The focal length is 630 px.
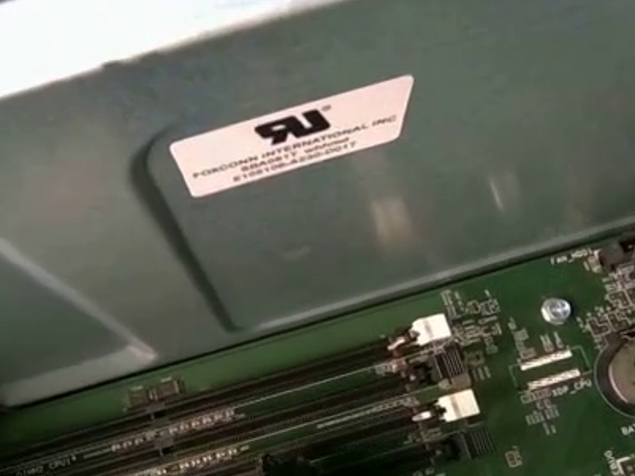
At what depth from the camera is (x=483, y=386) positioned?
182mm

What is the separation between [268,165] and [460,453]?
12.2cm

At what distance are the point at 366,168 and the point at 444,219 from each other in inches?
1.72

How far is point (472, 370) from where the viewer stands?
0.601 ft

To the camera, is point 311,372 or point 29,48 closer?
point 29,48

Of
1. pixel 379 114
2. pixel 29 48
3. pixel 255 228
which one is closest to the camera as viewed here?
pixel 29 48

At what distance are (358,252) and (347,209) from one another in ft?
0.097

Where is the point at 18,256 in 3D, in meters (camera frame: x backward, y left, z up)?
(-0.088, 0.044, -0.003)

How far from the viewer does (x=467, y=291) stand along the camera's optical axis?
0.191 meters

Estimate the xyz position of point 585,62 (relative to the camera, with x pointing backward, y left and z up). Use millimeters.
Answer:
(-86, -34, 23)

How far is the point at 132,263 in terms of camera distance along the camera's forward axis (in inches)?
4.08

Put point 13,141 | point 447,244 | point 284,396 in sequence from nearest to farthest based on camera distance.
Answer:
point 13,141, point 447,244, point 284,396

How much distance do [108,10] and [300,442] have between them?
0.152 metres

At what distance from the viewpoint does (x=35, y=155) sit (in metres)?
0.065

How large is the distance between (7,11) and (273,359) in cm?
15.1

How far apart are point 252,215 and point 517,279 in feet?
0.380

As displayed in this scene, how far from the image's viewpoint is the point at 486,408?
17.9cm

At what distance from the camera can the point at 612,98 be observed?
0.330 feet

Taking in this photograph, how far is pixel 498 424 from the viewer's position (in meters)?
0.178

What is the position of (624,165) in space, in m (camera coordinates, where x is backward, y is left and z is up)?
(-0.137, -0.063, 0.015)

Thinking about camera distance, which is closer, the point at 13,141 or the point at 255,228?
the point at 13,141

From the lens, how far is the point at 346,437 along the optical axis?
0.573ft

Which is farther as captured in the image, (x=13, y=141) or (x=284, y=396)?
(x=284, y=396)
